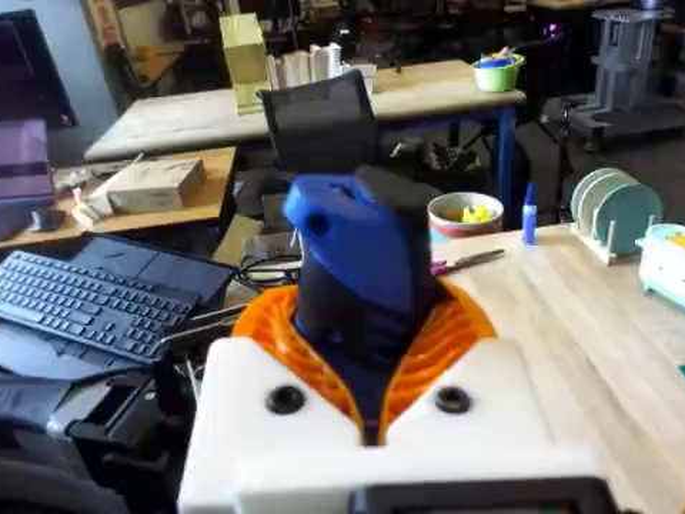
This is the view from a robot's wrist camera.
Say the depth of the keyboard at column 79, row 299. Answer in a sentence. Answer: It's roughly 3.0ft from the lens.
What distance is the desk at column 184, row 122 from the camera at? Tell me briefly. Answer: About 8.7ft.
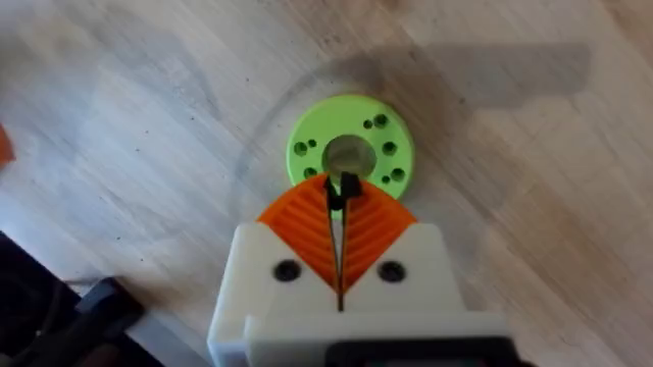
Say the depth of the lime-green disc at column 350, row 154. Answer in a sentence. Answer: It's roughly 0.9ft from the lens.
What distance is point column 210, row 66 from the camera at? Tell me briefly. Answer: About 0.9ft.
